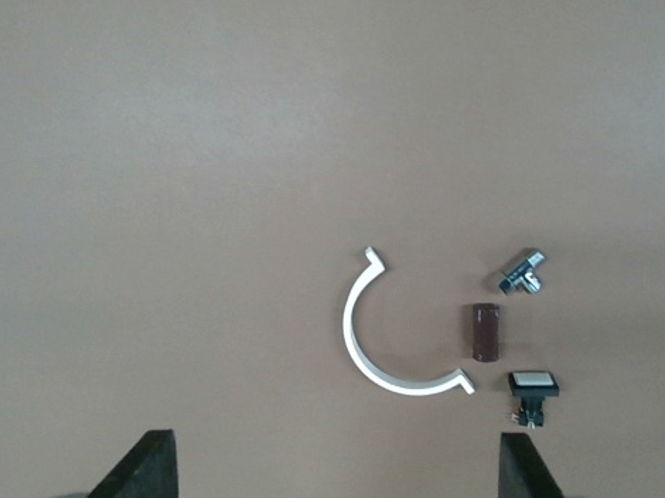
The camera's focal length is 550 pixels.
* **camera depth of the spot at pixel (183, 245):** 25.4 inches
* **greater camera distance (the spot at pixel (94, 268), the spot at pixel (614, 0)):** the spot at pixel (94, 268)
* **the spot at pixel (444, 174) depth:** 23.4 inches
